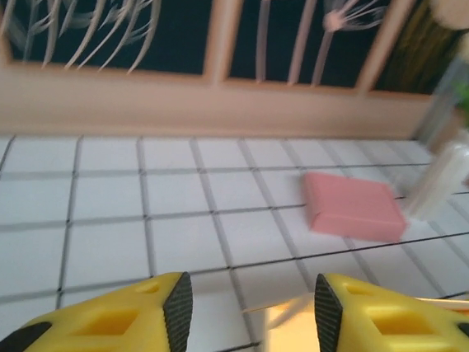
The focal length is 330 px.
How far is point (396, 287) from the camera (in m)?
0.466
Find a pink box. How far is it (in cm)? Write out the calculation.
Location: (353, 208)
Edge pixels: (307, 200), (403, 216)
Size in the image = sqrt((403 - 307)^2 + (216 - 200)^2) = 97 px
Physical size ≈ 15.8 cm
Distance = focal length * physical size / size in the image = 330 * 15.8 / 97 = 53.8 cm
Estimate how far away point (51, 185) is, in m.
0.473
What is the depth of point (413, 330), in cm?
6.8
